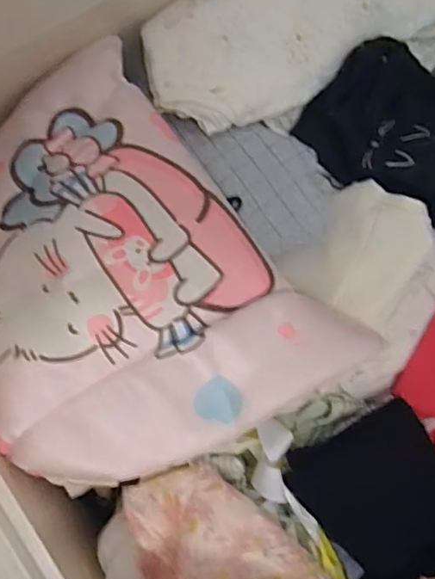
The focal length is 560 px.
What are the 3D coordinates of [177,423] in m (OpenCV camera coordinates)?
(-0.032, 0.110, 0.460)

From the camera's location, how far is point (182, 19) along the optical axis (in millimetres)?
546

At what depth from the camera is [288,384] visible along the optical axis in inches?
18.48

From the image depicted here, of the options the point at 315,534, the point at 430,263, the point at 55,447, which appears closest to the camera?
the point at 55,447

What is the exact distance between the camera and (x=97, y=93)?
20.65 inches

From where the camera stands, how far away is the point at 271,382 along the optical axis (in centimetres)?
46.8

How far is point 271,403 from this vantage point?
1.534 feet

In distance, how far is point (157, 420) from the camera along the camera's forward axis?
458 millimetres

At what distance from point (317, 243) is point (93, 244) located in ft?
0.689

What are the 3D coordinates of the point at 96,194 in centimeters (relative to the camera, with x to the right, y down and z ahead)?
(-10.6, -8.2, 48.6)

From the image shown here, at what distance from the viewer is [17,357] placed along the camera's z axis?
45.0 centimetres

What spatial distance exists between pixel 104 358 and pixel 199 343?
7.8cm

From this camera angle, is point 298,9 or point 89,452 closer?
point 89,452

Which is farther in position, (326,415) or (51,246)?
(326,415)

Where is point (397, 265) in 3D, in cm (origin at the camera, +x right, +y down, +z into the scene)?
(16.8, -2.3, 53.3)

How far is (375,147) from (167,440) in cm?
34.0

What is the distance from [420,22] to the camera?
566 millimetres

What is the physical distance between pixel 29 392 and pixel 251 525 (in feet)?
0.694

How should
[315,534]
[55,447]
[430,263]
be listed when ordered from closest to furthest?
[55,447] < [315,534] < [430,263]

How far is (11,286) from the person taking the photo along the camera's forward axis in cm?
47.7

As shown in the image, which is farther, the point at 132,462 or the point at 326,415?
the point at 326,415

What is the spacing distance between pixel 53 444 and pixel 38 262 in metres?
0.151

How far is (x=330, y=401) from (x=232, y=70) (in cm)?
33.2
